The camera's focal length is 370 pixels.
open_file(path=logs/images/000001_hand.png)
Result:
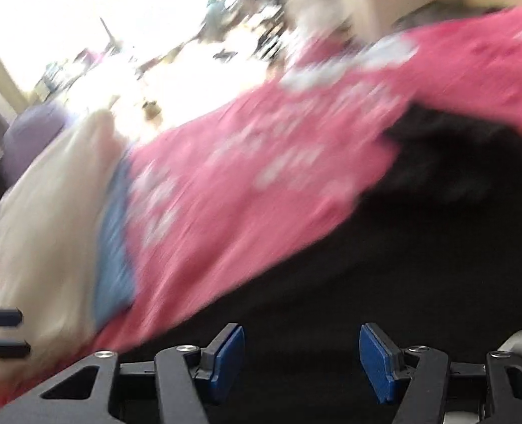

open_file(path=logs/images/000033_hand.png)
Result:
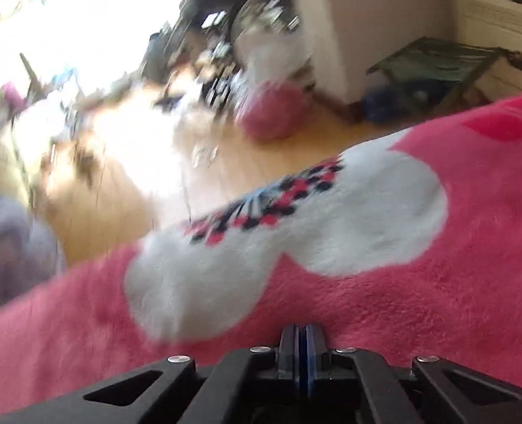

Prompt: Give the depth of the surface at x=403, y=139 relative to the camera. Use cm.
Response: 22.8 centimetres

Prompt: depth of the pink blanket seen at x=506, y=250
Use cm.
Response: 14.3 centimetres

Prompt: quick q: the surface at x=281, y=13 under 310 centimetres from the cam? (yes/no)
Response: Yes

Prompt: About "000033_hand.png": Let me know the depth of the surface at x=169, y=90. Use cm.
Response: 172.6 centimetres

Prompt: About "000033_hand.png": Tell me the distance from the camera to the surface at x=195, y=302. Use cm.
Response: 17.6 centimetres

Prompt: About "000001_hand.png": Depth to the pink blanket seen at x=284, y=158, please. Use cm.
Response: 36.0 centimetres

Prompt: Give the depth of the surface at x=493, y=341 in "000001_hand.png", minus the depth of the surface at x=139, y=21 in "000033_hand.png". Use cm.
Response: -208.3 centimetres

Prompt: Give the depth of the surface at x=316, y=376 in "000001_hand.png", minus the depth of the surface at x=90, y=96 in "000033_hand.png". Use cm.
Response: -217.7 centimetres

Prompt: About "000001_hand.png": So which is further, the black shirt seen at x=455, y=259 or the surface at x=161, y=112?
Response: The surface at x=161, y=112

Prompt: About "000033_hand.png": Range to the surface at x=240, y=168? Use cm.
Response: 124.2 centimetres

